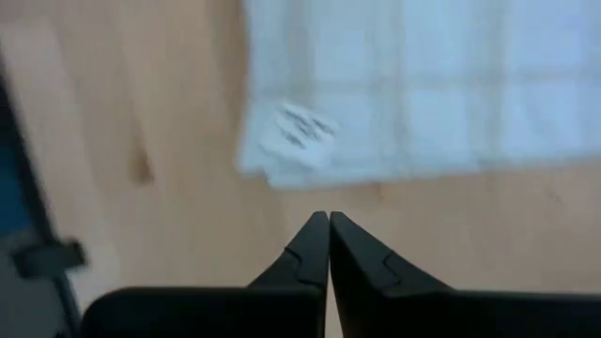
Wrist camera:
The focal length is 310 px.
Query: What's the grasp width for the small tag?
a: 2 inches b: 1 inch
Result: a
